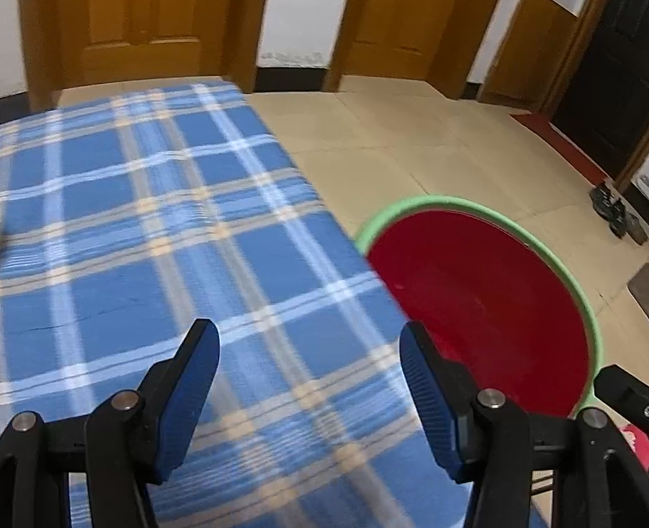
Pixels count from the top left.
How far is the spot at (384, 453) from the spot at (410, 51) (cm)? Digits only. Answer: 223.5
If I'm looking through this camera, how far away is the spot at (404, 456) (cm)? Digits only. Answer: 16.3
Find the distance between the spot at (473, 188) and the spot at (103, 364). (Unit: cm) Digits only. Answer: 147.9
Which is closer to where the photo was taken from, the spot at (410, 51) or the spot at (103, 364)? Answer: spot at (103, 364)
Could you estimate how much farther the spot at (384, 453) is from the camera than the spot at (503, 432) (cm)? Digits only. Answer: 9.6
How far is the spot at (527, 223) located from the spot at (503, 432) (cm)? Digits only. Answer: 150.1
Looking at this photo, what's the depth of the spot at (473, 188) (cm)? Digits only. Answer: 140.3
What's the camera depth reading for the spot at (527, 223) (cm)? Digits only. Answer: 133.5
